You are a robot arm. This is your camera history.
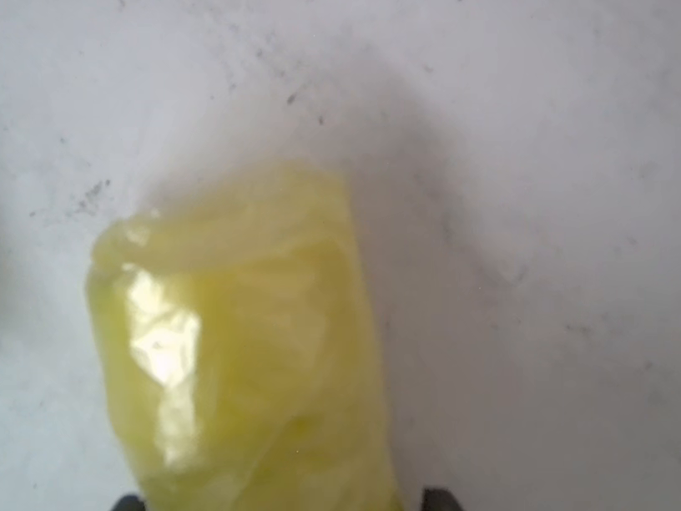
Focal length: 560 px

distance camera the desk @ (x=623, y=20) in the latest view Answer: ~10.0cm
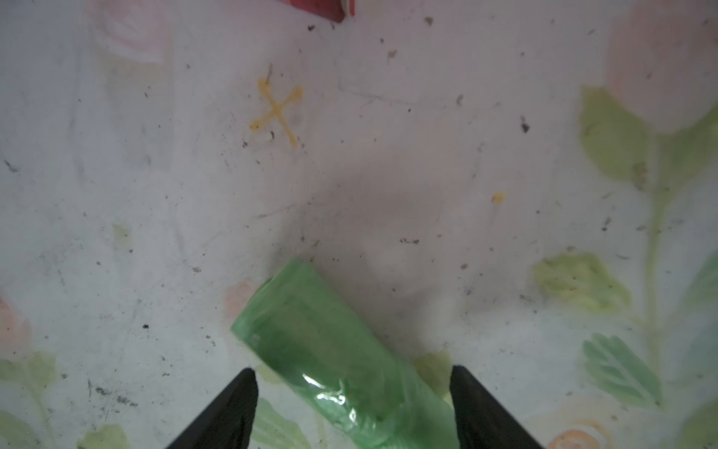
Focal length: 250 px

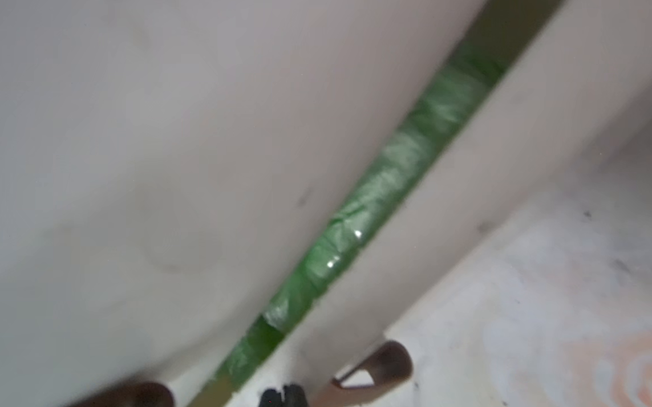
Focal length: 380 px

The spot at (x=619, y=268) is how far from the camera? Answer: ~12.0cm
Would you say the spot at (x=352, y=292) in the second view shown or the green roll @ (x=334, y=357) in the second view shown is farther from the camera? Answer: the spot at (x=352, y=292) in the second view shown
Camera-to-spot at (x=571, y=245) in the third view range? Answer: ~12.7cm
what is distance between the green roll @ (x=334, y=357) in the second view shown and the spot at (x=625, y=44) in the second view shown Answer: ~14.3cm
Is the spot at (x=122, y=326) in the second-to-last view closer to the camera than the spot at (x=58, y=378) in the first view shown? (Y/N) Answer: N
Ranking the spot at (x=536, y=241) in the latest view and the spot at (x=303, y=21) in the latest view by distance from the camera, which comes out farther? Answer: the spot at (x=536, y=241) in the latest view
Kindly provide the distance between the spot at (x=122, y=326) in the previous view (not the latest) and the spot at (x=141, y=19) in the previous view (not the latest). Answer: ~13.5cm
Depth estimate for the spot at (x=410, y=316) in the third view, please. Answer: ~16.7cm
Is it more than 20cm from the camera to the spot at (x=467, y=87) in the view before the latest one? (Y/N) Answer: N
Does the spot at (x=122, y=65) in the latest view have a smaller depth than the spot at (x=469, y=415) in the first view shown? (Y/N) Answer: Y
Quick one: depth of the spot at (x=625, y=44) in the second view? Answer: ~8.7cm
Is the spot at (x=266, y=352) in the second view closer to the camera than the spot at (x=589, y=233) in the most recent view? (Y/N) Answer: Y
